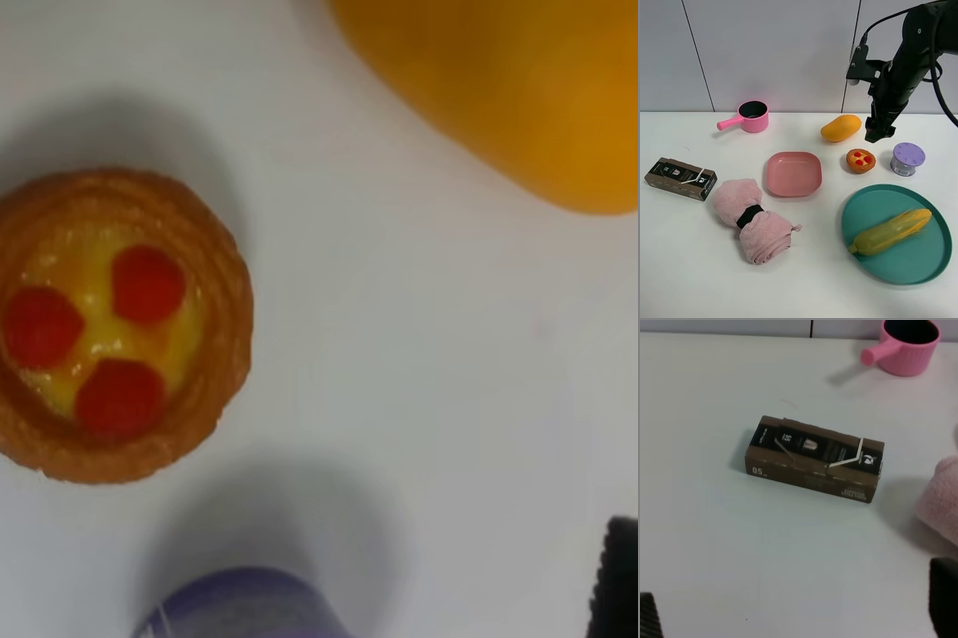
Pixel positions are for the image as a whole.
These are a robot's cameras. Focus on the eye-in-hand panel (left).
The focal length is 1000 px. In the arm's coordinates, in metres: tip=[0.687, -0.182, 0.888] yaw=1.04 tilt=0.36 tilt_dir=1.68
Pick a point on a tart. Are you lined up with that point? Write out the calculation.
Tart: at (92, 323)
Where the gripper would land: (101, 403)
Error right in the picture ≈ -0.001 m
Error up in the picture ≈ 0.018 m
Picture right, in the arm's axes = (cos(yaw), sin(yaw)) = (cos(1.04), sin(1.04)) = (0.506, 0.862)
Picture up, in the arm's axes = (-sin(yaw), cos(yaw)) = (-0.862, 0.506)
Move = error right · picture right + error up · picture up = -0.001 · (0.506, 0.862) + 0.018 · (-0.862, 0.506) = (-0.016, 0.008) m
New position = tip + move = (0.687, -0.182) + (-0.016, 0.008) = (0.671, -0.174) m
Distance to move = √((-0.016)² + 0.008²) = 0.018 m
Lined up (within 0.02 m)? 0.018 < 0.02, so yes
